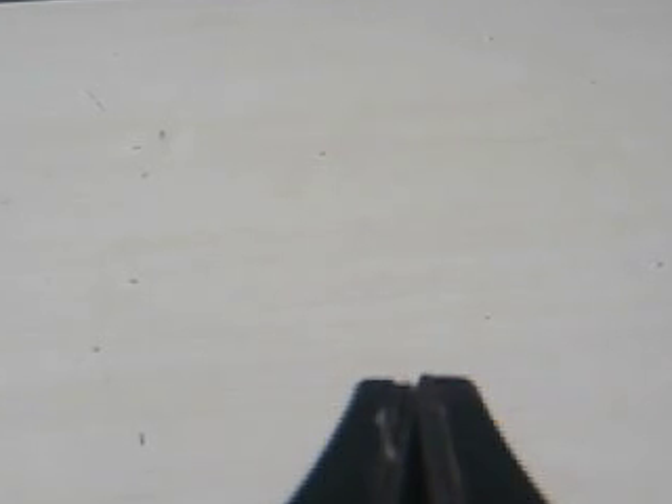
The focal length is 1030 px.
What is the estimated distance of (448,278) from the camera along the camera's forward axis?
0.43m

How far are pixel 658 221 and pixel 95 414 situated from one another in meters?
0.25

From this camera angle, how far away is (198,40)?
607 mm

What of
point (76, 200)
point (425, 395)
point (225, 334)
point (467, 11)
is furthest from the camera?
point (467, 11)

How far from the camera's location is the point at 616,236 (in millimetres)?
445

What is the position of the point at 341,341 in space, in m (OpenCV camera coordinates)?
(0.002, 0.034, 0.402)

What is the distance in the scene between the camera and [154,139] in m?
0.52

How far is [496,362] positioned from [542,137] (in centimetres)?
16.1

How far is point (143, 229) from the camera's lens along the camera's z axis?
465 millimetres

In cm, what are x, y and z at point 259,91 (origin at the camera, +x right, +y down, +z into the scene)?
(-4.1, -8.6, 55.6)

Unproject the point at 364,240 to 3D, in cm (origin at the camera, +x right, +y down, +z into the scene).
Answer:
(1.2, -0.5, 45.0)

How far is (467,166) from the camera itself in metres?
0.49

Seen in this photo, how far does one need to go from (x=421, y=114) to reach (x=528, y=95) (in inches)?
2.39

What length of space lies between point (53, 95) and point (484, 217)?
0.25m

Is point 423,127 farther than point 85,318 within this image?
Yes

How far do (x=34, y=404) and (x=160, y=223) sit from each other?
0.354 feet

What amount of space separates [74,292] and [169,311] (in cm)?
4.2

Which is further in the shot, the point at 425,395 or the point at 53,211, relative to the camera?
the point at 53,211

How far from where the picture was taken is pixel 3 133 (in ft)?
1.76

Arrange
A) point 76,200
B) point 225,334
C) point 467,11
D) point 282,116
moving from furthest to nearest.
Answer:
point 467,11
point 282,116
point 76,200
point 225,334

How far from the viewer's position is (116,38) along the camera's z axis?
2.017 ft

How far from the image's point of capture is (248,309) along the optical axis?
0.42m

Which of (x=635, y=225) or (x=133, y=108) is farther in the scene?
(x=133, y=108)
